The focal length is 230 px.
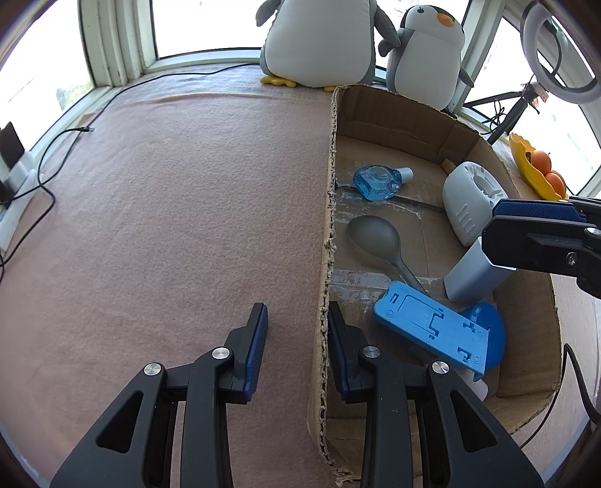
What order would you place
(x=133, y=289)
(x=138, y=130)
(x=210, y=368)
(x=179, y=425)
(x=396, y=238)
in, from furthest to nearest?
(x=138, y=130), (x=396, y=238), (x=133, y=289), (x=179, y=425), (x=210, y=368)

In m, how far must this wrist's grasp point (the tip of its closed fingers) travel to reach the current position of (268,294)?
0.020

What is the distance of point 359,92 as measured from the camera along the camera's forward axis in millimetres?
172

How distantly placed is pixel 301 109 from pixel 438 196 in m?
0.185

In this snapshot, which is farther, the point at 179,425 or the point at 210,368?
the point at 179,425

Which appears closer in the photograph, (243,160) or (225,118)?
(243,160)

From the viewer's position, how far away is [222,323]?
124mm

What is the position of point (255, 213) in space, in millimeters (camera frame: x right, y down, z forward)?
(-29, -27, 162)

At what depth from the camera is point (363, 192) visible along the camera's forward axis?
0.166 meters

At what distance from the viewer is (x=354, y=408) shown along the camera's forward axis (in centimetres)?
10.4

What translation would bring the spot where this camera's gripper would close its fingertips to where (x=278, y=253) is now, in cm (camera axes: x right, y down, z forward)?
(-1.2, -3.3, 1.8)

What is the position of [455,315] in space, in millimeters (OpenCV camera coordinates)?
(92, 38, 108)

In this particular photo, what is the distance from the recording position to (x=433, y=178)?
201 mm

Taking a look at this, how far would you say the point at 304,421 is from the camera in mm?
102

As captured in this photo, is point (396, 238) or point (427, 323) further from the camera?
point (396, 238)

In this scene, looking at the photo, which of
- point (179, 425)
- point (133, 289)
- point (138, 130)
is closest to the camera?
point (179, 425)

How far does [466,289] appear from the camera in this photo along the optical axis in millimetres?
124

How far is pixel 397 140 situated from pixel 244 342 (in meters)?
0.235

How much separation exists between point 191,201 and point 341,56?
28.6cm

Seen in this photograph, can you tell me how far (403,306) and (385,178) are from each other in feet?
0.326

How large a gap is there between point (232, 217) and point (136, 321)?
0.321ft

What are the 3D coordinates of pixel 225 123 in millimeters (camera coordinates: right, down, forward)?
(-78, -138, 216)

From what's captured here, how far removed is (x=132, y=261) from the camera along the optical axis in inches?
5.26

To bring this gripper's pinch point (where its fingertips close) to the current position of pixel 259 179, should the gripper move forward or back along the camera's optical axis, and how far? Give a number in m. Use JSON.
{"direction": "forward", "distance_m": 0.047}

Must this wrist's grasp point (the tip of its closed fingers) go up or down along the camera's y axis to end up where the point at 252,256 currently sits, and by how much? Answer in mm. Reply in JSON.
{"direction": "up", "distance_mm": 31}

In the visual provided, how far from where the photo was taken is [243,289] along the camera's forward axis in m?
0.135

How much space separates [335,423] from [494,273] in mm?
130
